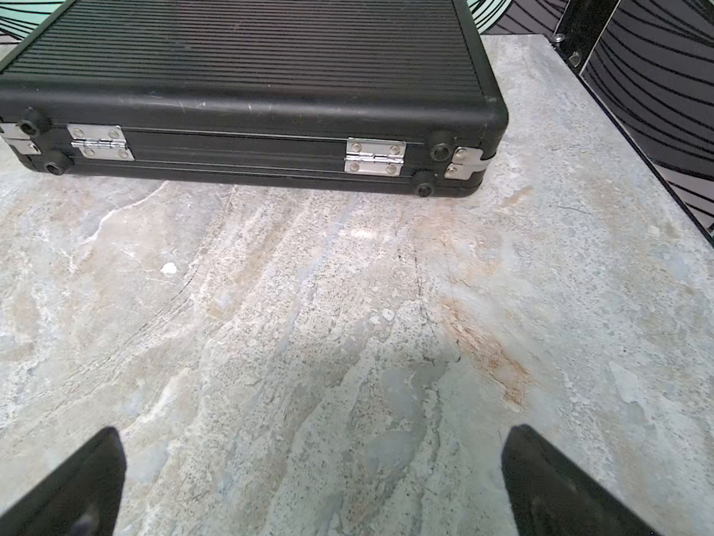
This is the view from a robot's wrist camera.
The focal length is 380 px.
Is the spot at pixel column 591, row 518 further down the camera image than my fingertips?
yes
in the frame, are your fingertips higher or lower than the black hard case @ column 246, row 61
lower
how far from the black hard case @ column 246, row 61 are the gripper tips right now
20.0 centimetres
